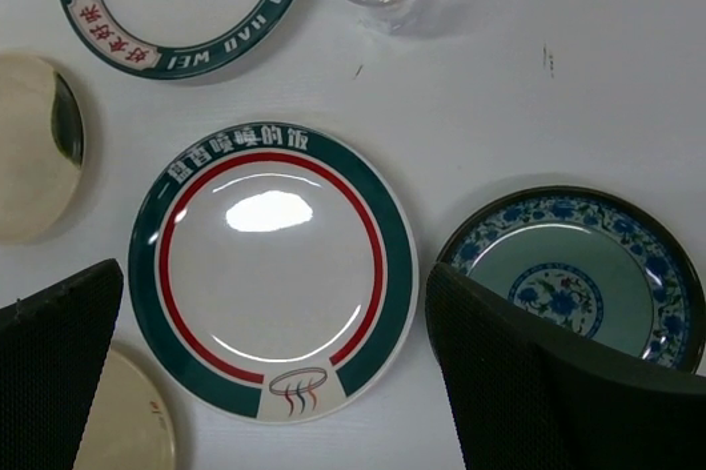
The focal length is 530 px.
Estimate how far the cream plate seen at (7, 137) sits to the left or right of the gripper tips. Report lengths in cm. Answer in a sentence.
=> Measured left/right from the fingertips, the cream plate seen at (7, 137) sits 22.6 centimetres to the left.
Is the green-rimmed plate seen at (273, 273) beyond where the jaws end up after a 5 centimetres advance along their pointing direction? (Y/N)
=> Y.
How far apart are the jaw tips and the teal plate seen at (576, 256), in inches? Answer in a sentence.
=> Right now, the teal plate seen at (576, 256) is 9.5 inches from the gripper tips.
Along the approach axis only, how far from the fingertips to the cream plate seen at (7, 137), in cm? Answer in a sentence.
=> Measured along the approach axis, the fingertips are short of the cream plate seen at (7, 137) by 22.9 centimetres.
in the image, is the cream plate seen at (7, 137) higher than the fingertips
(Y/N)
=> Y.
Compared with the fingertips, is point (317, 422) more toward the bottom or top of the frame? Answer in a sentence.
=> Point (317, 422) is nearer the bottom of the frame than the fingertips.
